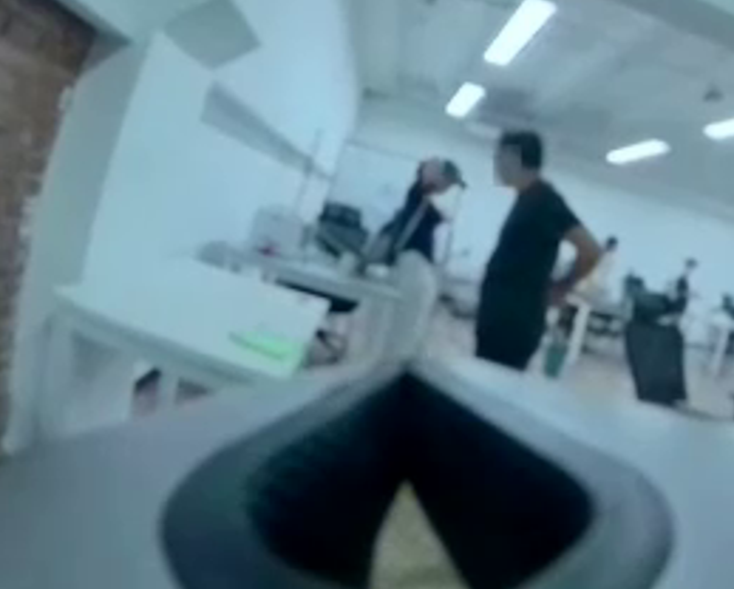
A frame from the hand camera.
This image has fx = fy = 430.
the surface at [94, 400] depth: 1.29m
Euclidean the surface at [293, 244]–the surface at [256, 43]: 1.27m
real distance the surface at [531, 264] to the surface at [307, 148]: 2.28m
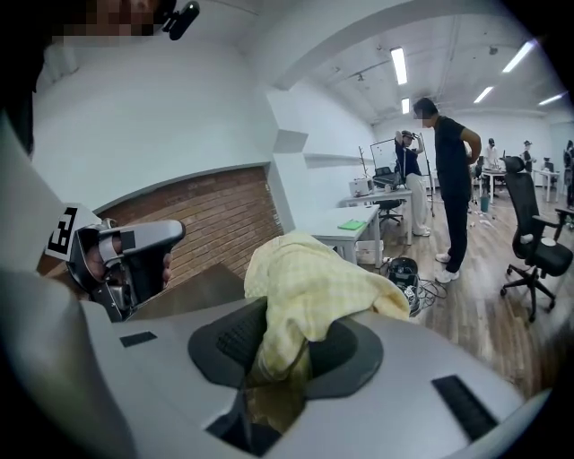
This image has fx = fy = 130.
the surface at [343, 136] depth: 2.18m
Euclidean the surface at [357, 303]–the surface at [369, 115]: 5.76m
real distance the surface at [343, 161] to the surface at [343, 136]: 0.49m
